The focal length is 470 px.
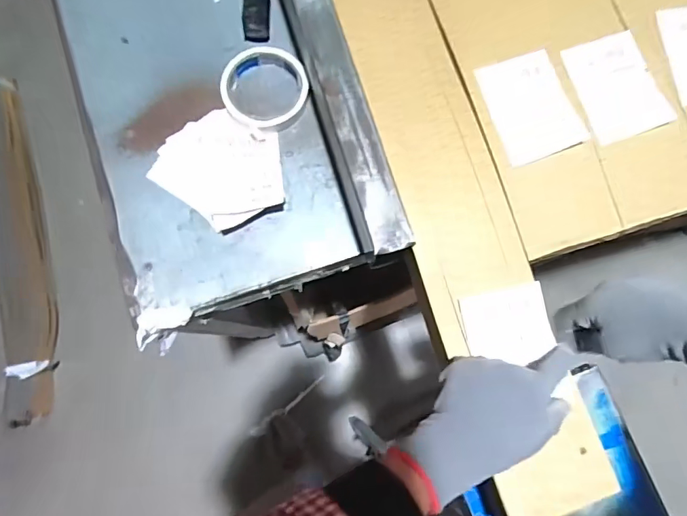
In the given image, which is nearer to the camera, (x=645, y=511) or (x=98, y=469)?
(x=645, y=511)

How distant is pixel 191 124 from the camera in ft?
1.69

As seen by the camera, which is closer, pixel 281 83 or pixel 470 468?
pixel 470 468

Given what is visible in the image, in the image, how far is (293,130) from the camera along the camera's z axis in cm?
51.3

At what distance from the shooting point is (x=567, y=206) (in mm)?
450

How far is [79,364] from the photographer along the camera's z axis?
1.38 metres

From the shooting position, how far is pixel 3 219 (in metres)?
1.33

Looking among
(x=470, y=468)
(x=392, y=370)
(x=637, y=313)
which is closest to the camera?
(x=470, y=468)

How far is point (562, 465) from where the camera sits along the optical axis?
398 mm

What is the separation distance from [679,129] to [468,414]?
0.35m

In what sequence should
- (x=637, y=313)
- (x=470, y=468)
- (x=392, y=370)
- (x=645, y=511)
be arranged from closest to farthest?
(x=470, y=468)
(x=637, y=313)
(x=645, y=511)
(x=392, y=370)

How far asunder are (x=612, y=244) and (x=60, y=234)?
1605 millimetres

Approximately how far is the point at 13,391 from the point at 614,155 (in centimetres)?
142.3

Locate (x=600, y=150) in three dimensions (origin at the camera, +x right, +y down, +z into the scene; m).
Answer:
(0.249, -0.104, 0.452)

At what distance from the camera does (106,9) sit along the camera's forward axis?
54.6 cm

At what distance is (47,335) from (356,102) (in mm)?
1266

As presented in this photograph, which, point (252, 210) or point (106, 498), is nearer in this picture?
point (252, 210)

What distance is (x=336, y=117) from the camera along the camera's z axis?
0.43 m

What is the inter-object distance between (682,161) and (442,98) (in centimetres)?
24.1

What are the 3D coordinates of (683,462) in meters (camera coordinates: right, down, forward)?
(0.891, 0.534, 1.225)

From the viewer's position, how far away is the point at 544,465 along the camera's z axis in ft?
1.31

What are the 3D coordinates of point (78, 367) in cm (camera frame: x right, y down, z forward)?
(-77.8, 32.2, 137.3)

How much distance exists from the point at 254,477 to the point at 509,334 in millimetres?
1003
